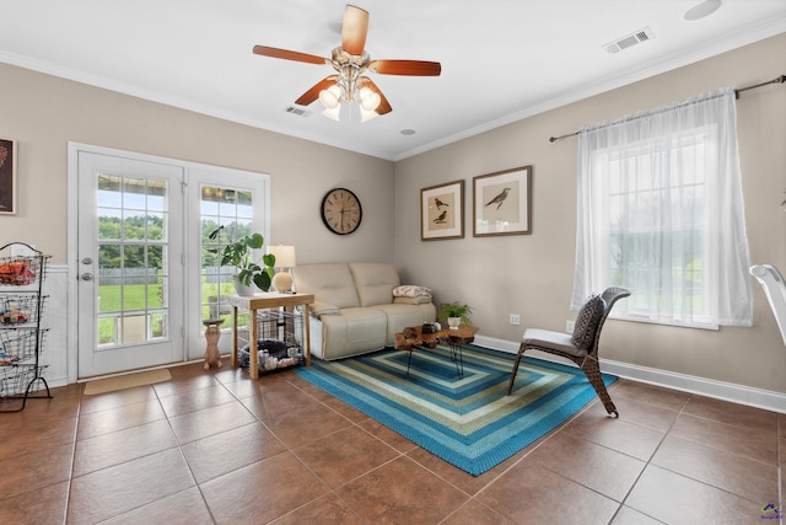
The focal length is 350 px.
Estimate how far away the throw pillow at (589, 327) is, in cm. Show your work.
Opposite edges: (597, 294), (579, 350)
True size ~ 40.6 cm
Apparent size = sqrt((597 - 579)**2 + (350 - 294)**2) = 59 px
Distance from the camera = focal length * true size / apparent size = 350 * 40.6 / 59 = 240.8 cm
